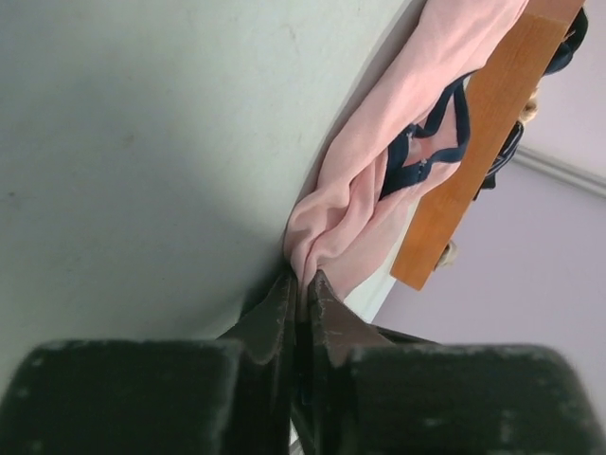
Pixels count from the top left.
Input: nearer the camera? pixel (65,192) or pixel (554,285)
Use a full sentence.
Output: Checking pixel (65,192) against pixel (554,285), the one with less depth is pixel (65,192).
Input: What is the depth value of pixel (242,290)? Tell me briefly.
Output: The depth of pixel (242,290) is 13.0cm.
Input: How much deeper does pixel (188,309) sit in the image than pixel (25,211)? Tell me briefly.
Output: Relative to pixel (25,211), pixel (188,309) is further back by 5.2cm.
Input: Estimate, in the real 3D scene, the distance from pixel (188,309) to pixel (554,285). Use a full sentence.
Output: The actual distance between pixel (188,309) and pixel (554,285) is close to 79.5cm.
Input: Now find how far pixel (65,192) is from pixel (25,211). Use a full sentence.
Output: The vector from pixel (25,211) to pixel (65,192) has a length of 0.6cm.
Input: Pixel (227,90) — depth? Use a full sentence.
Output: The distance between the camera and pixel (227,90) comes out to 7.5cm.
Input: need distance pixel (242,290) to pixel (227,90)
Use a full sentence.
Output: The actual distance between pixel (242,290) and pixel (227,90) is close to 7.4cm.
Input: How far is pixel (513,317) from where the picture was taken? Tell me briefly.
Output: The z-distance from the camera to pixel (513,317) is 70.5cm.
